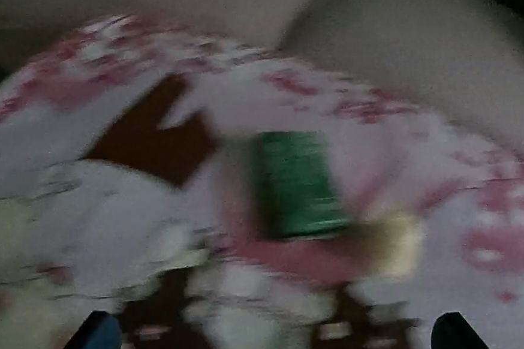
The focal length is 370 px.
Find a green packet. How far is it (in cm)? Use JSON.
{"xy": [297, 199], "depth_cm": 21.5}
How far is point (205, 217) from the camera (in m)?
0.220
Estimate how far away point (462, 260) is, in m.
0.232
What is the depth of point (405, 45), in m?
0.389
